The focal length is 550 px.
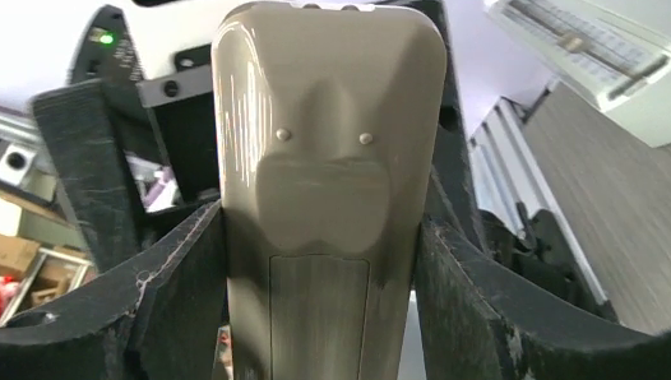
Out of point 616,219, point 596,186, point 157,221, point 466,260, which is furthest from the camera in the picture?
point 596,186

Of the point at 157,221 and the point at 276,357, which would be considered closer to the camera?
the point at 276,357

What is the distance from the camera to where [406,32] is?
0.111 m

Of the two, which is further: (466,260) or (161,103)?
(161,103)

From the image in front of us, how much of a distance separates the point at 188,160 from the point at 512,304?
5.71 inches

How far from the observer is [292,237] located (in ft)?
0.422

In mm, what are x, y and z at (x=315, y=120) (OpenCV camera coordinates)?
(-4, -14, 114)

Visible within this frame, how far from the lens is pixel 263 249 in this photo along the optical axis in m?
0.131

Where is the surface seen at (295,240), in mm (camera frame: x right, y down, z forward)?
(-9, 11, 129)

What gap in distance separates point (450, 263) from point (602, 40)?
1.210 feet

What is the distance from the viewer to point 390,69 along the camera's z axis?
0.366 ft

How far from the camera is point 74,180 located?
0.539ft

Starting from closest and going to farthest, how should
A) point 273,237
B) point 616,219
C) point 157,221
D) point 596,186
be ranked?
point 273,237, point 157,221, point 616,219, point 596,186

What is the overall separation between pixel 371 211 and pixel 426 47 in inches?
1.48

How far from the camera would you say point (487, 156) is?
729 millimetres

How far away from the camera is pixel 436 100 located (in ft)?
0.393

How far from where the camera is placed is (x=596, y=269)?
1.629ft

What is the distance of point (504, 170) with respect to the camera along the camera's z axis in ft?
2.229

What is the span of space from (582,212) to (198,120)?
1.461 feet

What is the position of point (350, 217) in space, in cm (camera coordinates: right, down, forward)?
(0.3, 0.6, 12.5)

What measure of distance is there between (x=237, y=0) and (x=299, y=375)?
5.04 inches

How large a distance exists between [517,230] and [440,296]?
537 mm

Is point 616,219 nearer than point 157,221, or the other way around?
point 157,221
